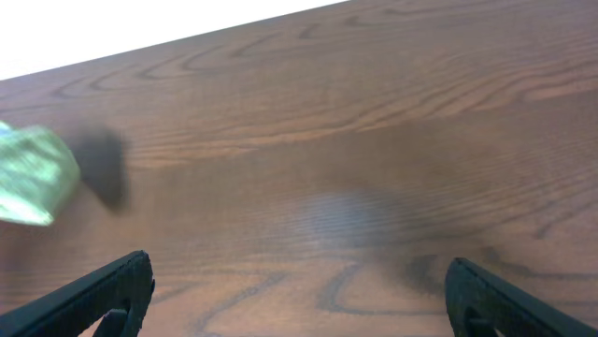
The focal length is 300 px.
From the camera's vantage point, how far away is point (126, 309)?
0.083 m

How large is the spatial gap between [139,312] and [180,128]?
44.1 centimetres

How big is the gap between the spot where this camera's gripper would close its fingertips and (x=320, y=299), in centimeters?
23.9

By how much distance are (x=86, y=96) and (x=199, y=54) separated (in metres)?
0.240

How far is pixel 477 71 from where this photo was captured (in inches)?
17.44

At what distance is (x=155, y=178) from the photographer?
443 millimetres

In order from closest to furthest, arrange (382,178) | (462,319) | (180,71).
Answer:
(462,319) → (382,178) → (180,71)

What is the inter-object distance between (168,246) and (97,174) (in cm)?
19.8

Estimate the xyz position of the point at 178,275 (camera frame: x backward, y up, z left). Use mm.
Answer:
(-352, -127, 137)

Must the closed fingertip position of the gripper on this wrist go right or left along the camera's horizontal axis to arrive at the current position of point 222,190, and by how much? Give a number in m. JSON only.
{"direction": "left", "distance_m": 0.099}

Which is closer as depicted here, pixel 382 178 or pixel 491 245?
pixel 491 245

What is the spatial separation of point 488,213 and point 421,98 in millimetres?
186

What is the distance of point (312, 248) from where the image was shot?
1.119 feet

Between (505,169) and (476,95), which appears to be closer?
(505,169)

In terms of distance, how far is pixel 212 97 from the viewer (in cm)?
52.1

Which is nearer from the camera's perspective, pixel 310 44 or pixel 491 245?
pixel 491 245

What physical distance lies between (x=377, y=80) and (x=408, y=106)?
0.070 m

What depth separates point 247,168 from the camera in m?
0.423

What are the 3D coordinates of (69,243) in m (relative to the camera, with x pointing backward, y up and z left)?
(-0.407, -0.104, 0.308)

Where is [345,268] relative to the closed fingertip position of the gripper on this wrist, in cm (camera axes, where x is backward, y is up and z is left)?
(-22.7, -7.3, -5.2)

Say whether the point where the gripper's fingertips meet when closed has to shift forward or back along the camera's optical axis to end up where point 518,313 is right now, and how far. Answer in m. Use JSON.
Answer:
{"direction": "back", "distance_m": 0.030}

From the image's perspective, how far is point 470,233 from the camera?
31.8cm

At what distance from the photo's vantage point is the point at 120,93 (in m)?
0.583

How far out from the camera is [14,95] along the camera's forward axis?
653mm

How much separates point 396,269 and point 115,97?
1.887ft

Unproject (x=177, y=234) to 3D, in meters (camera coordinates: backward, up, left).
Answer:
(-0.383, -0.085, 0.150)

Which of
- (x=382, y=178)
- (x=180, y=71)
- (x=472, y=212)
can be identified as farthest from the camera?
(x=180, y=71)
